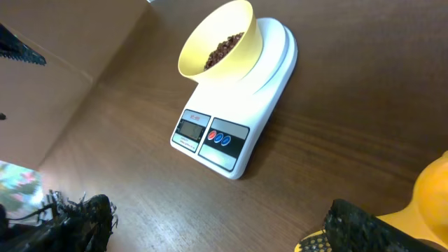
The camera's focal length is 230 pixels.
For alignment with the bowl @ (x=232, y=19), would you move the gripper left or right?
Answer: right
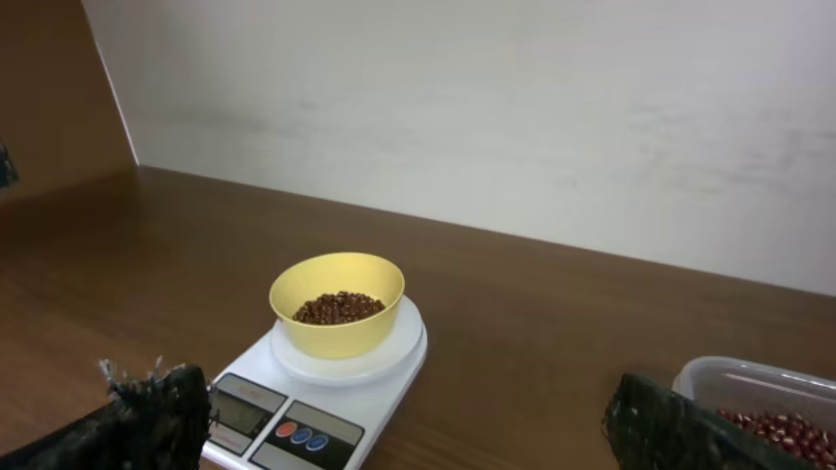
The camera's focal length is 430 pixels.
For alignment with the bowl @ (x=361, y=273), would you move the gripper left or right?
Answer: left
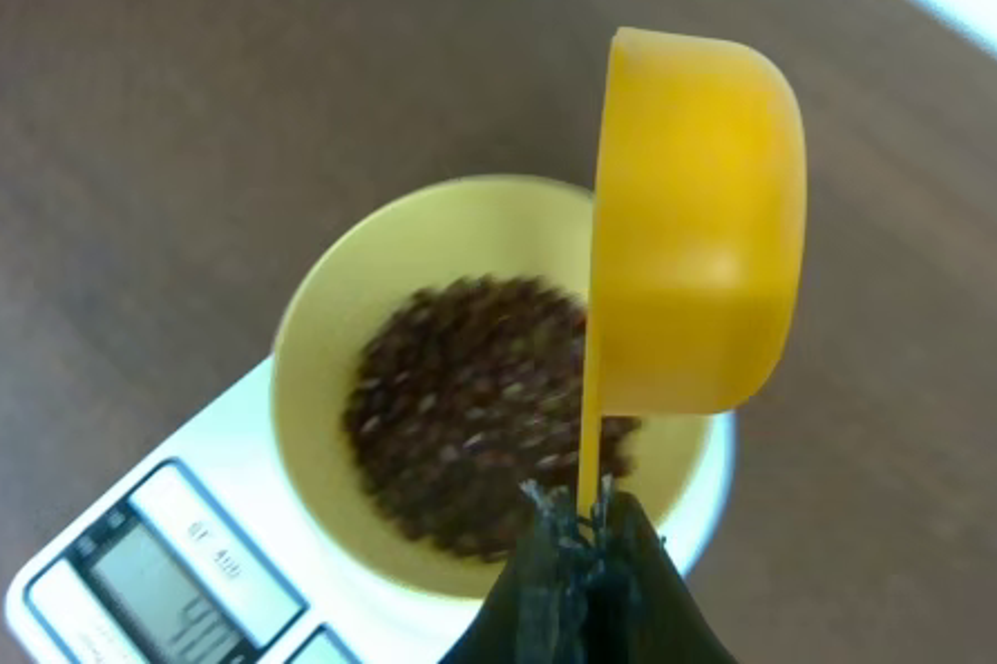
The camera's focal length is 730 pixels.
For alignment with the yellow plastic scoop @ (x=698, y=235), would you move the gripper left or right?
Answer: right
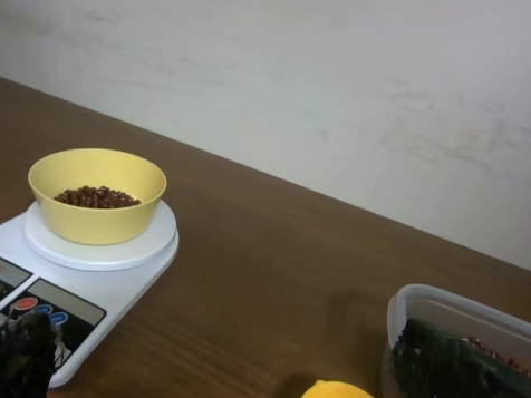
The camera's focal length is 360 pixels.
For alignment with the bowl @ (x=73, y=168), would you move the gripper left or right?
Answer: left
